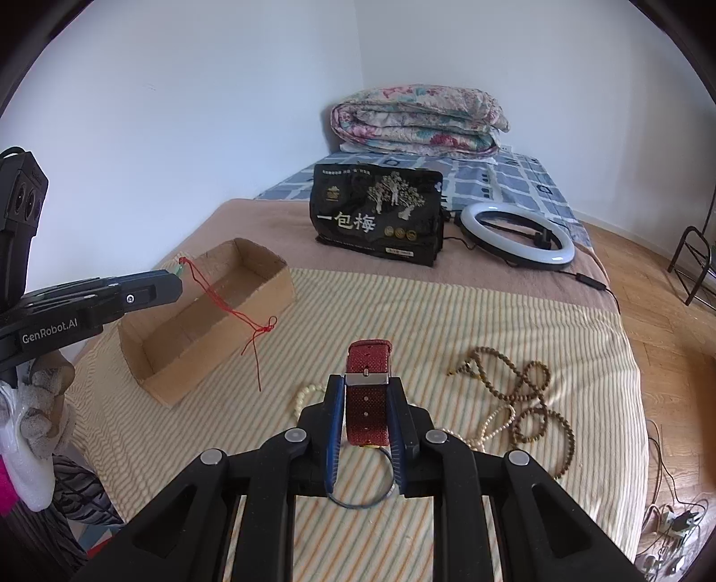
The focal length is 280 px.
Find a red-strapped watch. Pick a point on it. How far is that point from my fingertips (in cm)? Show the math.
Where the fingertips would meet: at (362, 387), depth ≈ 12.9 cm
Red-strapped watch: at (369, 356), depth ≈ 12.5 cm
Forward = object depth - fingertip depth = 12.5 - 12.9 = -0.4 cm
Right of the fingertips ≈ 0.3 cm
Down from the fingertips ≈ -1.6 cm
Straight-line distance = √(forward² + right² + down²) = √((-0.4)² + 0.3² + (-1.6)²) = 1.7 cm
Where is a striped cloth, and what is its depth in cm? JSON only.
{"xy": [448, 318], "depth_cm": 34.9}
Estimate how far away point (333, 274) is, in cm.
43.2
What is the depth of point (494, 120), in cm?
76.8
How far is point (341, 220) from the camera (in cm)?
46.7
